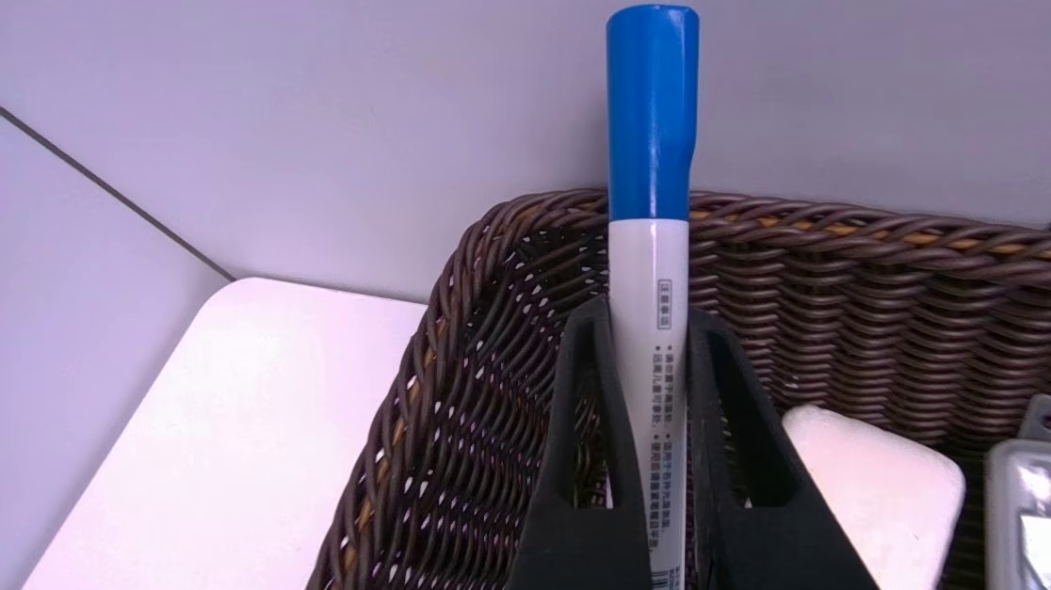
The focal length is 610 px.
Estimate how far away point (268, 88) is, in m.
0.204
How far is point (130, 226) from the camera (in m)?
0.321
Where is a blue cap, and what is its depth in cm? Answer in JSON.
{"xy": [651, 29], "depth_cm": 10.9}
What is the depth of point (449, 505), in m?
0.184
